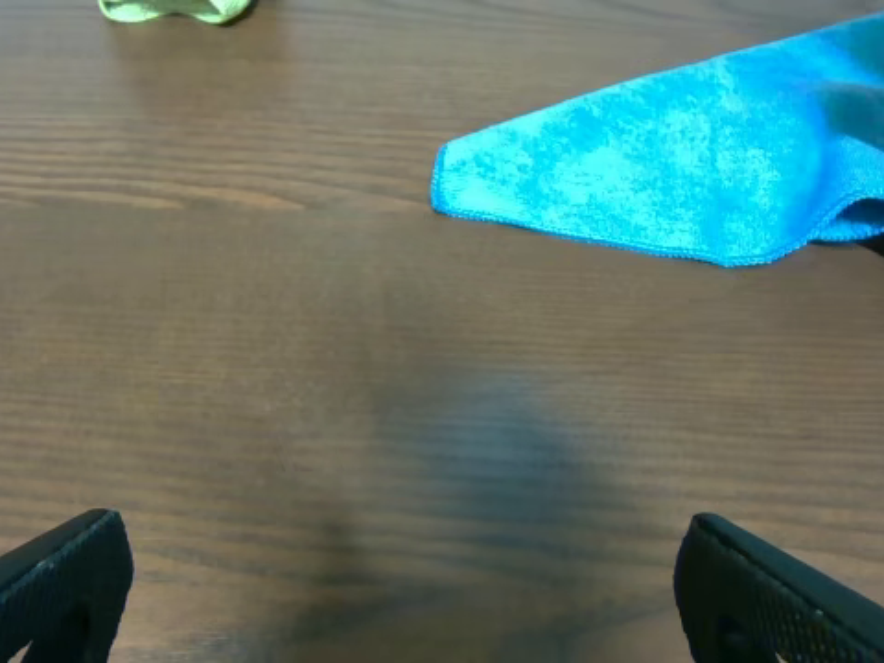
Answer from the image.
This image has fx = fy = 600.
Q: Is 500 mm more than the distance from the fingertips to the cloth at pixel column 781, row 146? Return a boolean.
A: true
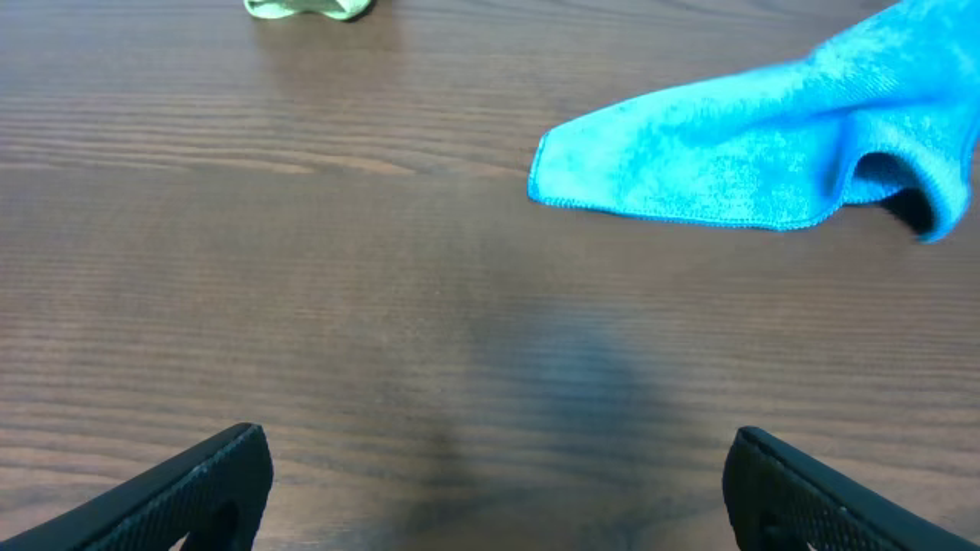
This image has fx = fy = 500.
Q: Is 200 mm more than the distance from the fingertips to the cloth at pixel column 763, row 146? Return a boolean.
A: false
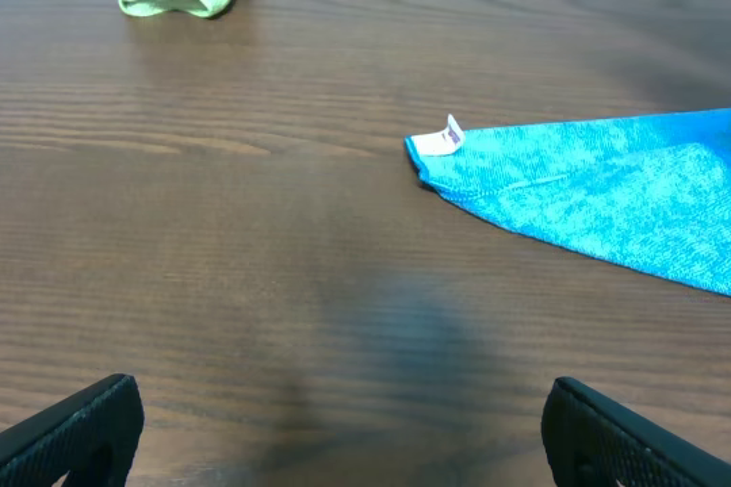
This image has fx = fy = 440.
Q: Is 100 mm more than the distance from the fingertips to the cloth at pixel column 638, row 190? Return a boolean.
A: false
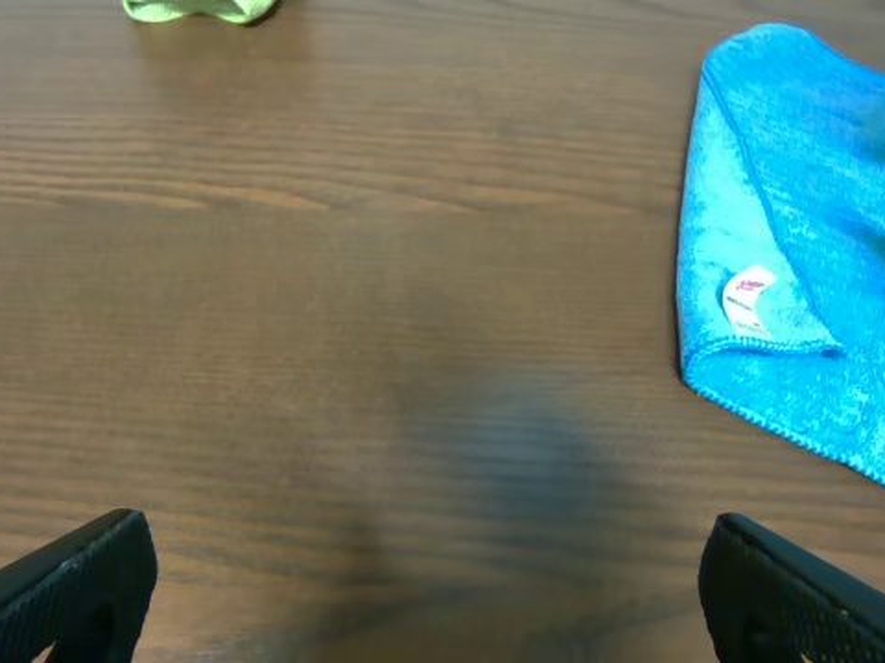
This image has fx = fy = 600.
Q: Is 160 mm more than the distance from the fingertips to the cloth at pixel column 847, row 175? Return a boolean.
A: false
